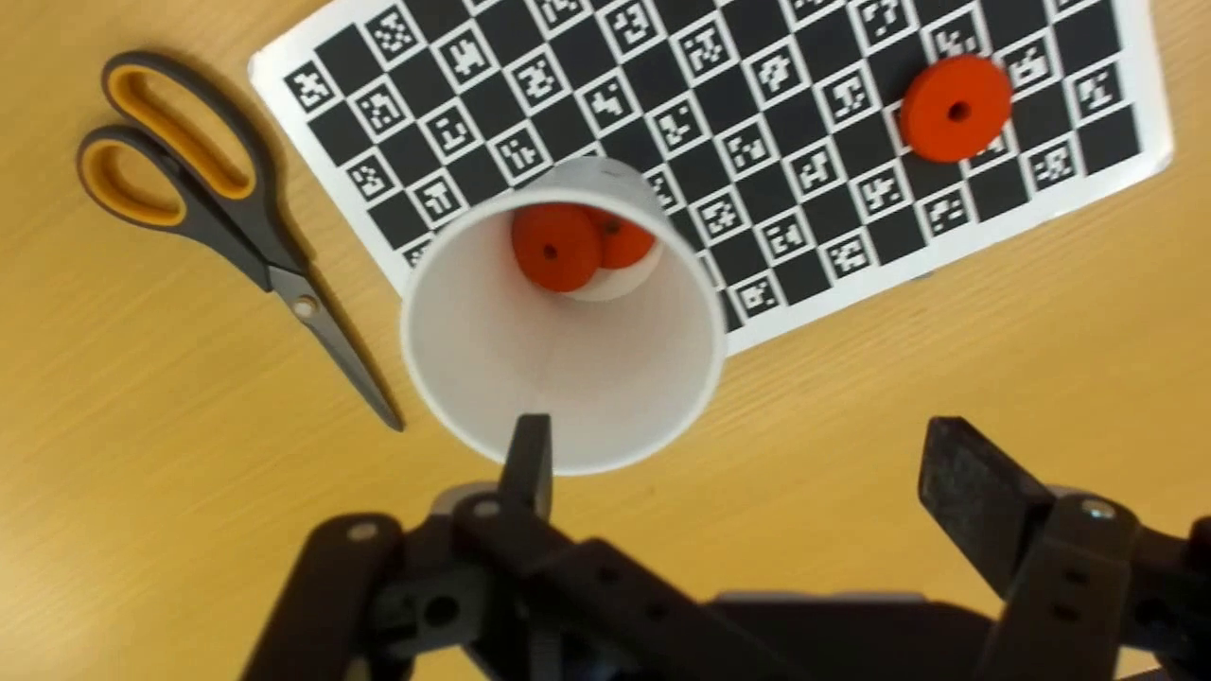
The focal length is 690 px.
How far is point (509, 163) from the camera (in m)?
0.278
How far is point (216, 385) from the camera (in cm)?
35.3
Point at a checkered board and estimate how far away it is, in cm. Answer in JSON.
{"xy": [435, 96], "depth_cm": 26.8}
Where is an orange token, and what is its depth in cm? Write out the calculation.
Pixel: (956, 100)
Opposite edges: (921, 74), (990, 143)
Size in pixels = √((990 − 921)² + (143 − 74)²) = 98 px
Real size ≈ 3.7 cm
Depth = focal length × real size / size in pixels = 690 × 3.7 / 98 = 26.1 cm
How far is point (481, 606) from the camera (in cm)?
11.5
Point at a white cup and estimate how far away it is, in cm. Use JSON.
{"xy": [518, 351], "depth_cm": 25.2}
